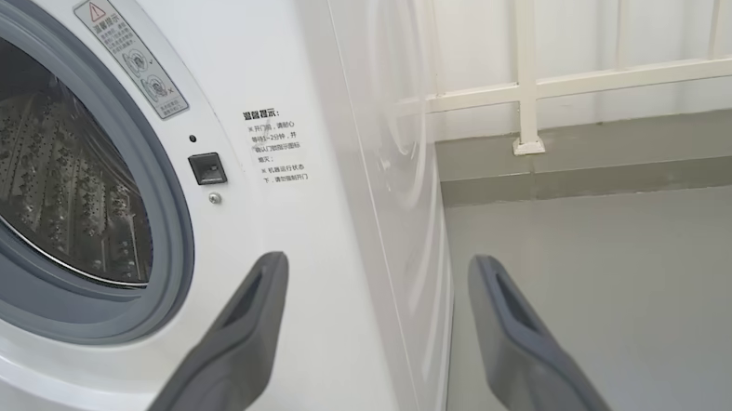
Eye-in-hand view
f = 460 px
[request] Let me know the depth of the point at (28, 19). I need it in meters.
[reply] Maybe 0.275m.
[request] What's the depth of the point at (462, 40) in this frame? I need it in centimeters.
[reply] 104.0cm from the camera.
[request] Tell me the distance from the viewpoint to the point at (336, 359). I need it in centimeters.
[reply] 34.8cm or so.
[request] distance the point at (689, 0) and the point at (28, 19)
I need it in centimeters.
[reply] 113.1cm or so.
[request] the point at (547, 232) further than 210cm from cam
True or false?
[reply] false
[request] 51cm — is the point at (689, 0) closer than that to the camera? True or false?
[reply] false
